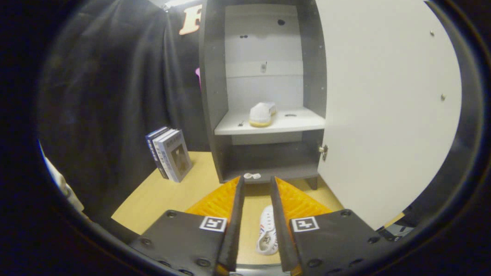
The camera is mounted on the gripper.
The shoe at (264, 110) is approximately 6.9 cm in width.
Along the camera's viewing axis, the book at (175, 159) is 59.2 cm out.
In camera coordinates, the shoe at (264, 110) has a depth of 42.1 cm.
